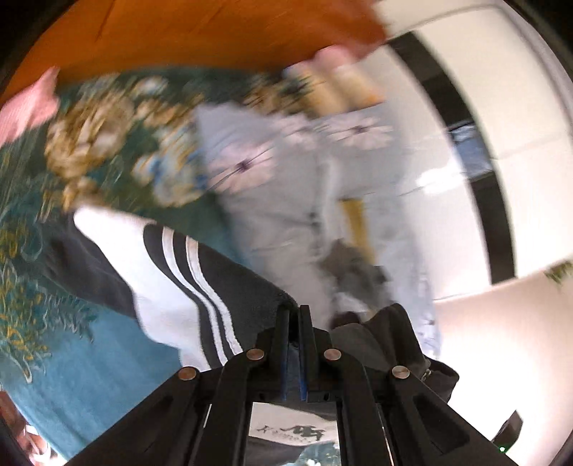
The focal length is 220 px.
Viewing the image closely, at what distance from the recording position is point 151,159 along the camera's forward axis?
0.360 m

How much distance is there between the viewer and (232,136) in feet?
1.583

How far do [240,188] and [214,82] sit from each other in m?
0.415

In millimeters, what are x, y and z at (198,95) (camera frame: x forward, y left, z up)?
(472, 250, 434)

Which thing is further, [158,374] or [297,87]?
[297,87]

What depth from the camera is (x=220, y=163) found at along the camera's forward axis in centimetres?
45.2

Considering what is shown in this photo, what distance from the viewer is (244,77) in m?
0.622

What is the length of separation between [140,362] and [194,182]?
0.354 m

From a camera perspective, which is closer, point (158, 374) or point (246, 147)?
point (158, 374)

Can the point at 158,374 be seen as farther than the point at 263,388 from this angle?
Yes

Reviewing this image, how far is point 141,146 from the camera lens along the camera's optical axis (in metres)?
0.348

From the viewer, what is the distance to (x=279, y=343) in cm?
8.4

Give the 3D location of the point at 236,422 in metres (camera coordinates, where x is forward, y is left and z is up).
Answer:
(0.044, 0.014, -0.045)

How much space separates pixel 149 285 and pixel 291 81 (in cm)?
98.6

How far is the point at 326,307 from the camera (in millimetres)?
533

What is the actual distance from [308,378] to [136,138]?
1.679 feet

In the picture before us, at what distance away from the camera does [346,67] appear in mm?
654
